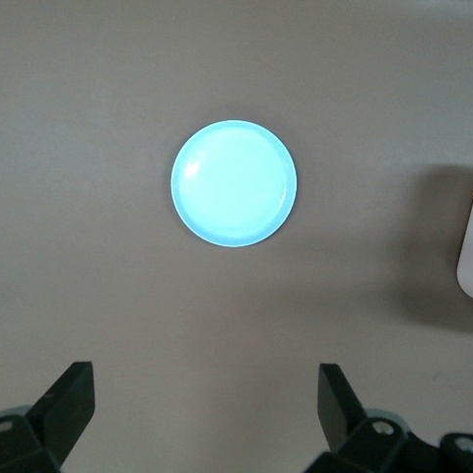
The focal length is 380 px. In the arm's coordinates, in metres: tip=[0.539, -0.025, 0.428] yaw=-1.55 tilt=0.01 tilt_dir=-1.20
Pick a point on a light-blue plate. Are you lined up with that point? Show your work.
Light-blue plate: pixel (234, 174)
Where the gripper would land: (222, 257)
Gap right in the image ≈ 0.021 m
Gap up in the image ≈ 0.125 m
Image right, in the arm's axes = (cos(yaw), sin(yaw)) = (cos(-1.55), sin(-1.55)) = (0.021, -1.000)
Image up, in the arm's axes = (-sin(yaw), cos(yaw)) = (1.000, 0.021)
Move = gap right · image right + gap up · image up = 0.021 · (0.021, -1.000) + 0.125 · (1.000, 0.021) = (0.125, -0.018) m
Goal = tip + move = (0.539, -0.025) + (0.125, -0.018) = (0.664, -0.043) m
Length of the move = √(0.125² + (-0.018)²) = 0.126 m
Lined up (within 0.02 m)? 0.126 ≥ 0.02, so no
